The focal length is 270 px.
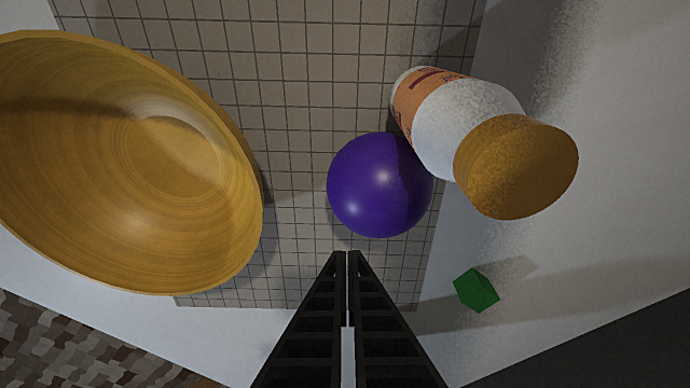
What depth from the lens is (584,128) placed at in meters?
0.196

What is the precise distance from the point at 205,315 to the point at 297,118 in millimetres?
250

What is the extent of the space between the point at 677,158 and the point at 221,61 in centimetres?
34.2

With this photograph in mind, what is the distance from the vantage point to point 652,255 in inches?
9.97

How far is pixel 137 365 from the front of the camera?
1.509 meters

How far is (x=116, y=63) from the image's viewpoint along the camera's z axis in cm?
15.0

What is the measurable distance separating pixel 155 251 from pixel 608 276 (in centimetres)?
41.6

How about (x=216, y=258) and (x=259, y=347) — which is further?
(x=259, y=347)

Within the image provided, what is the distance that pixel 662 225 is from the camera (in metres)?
0.236

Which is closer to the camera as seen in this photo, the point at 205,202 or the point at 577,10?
the point at 577,10

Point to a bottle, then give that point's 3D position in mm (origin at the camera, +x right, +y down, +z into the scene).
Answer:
(487, 154), at (39, -11, 74)

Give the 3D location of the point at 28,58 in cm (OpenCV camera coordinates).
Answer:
(-15.8, -6.8, 13.5)

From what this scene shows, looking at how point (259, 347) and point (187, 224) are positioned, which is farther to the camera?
point (259, 347)

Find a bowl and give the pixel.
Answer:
(122, 167)

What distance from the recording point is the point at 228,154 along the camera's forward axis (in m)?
0.201

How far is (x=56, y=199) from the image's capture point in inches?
7.37

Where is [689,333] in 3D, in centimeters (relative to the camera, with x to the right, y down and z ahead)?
(38.2, 15.5, 29.9)

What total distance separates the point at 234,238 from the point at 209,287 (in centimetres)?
3.7

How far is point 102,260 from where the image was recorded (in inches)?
7.77

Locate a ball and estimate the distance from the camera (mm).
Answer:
(378,185), 145 mm

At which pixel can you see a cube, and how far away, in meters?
[475,290], 0.245 meters
